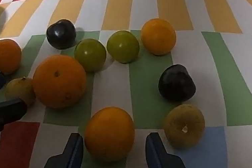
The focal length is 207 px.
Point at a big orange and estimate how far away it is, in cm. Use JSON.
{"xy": [60, 81], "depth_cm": 13.9}
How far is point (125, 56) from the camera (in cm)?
17.6
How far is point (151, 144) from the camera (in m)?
0.105
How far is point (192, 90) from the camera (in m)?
0.142
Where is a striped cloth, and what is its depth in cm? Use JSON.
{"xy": [238, 67], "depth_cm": 17.1}
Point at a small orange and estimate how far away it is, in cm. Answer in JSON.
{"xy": [109, 133], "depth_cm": 10.8}
